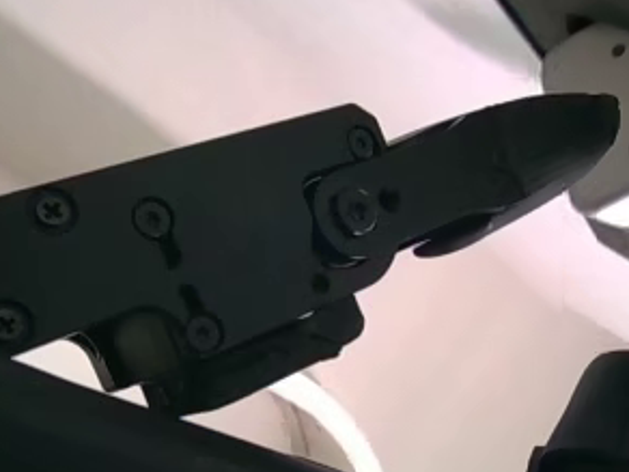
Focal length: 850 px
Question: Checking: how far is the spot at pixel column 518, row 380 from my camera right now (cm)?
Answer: 127.3 centimeters.

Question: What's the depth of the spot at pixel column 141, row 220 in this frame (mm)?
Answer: 87 millimeters.

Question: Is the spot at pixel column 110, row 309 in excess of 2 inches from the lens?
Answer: Yes.

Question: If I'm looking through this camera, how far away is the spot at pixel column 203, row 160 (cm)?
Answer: 9.1 centimeters.

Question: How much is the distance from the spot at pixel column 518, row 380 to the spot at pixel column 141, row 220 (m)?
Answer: 1.252 meters.

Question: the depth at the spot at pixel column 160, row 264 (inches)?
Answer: 3.5 inches.

